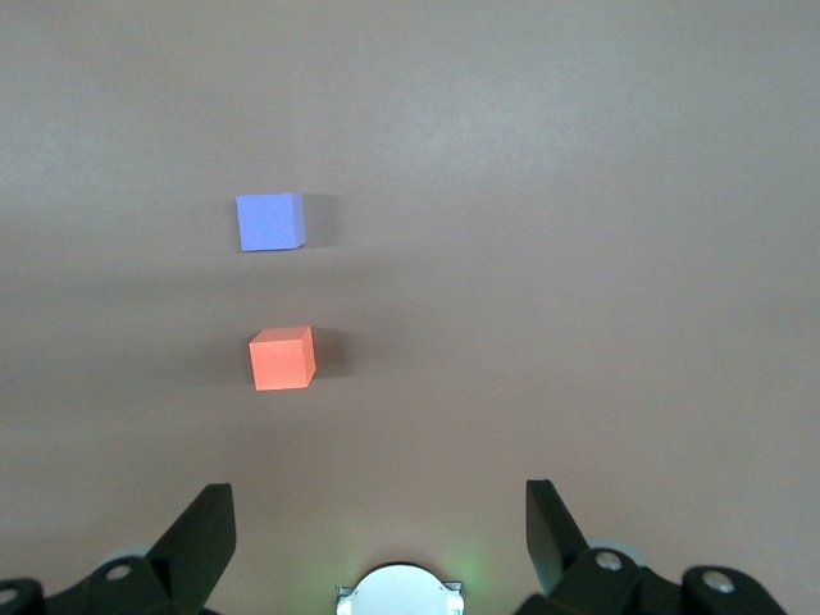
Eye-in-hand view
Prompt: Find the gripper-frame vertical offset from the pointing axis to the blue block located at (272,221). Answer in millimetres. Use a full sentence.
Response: In the end effector's frame, the vertical correction needed to align with the blue block located at (272,221) is 112mm up.

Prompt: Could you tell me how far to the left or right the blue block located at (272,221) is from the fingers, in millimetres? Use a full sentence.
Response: Relative to the jaws, the side-to-side position of the blue block located at (272,221) is 142mm left.

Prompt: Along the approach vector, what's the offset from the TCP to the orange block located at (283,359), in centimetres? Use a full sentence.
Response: Counting only the direction the gripper points, the orange block located at (283,359) is ahead of the jaw tips by 42.4cm.

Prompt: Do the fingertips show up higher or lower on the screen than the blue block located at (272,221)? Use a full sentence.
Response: The fingertips are lower in the photo.

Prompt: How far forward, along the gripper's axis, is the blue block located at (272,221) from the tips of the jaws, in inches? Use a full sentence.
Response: Along the tool axis, the blue block located at (272,221) sits beyond the tool tip by 15.9in.

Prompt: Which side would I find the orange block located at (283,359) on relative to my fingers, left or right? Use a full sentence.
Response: To center on the orange block located at (283,359), the arm must translate left.

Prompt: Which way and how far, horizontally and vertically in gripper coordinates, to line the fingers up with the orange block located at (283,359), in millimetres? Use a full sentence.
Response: The in-plane displacement from the gripper axis to the orange block located at (283,359) amounts to 139mm left and 49mm down.

